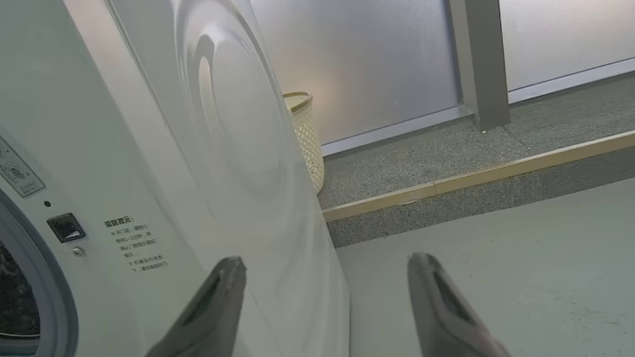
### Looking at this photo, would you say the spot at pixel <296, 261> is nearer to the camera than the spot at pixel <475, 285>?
yes

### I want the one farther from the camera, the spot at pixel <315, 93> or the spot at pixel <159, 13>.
the spot at pixel <315, 93>

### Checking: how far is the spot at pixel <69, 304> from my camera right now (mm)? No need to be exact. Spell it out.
three hundred fifty-three millimetres

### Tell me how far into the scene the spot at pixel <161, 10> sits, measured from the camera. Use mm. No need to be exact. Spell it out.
three hundred thirty-eight millimetres

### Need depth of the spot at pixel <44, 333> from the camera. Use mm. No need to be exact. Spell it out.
three hundred sixty-nine millimetres

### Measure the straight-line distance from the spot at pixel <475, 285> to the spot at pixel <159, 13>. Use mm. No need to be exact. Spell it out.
seven hundred nine millimetres

